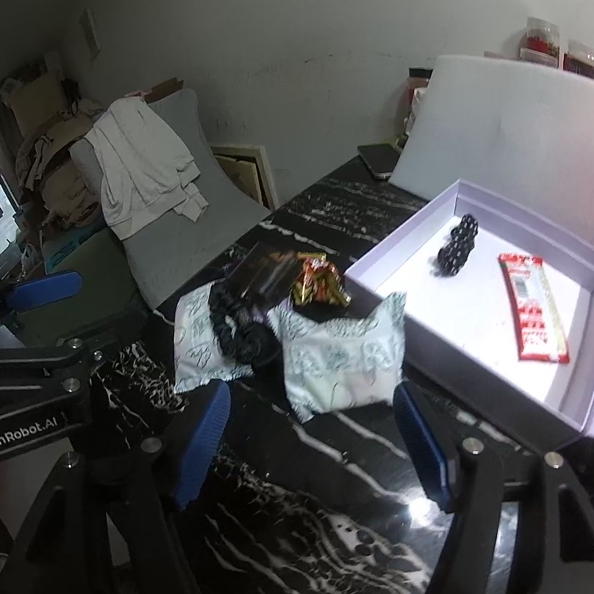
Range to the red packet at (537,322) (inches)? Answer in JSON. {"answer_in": 9.0}
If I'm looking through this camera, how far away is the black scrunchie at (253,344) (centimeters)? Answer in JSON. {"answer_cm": 22.4}
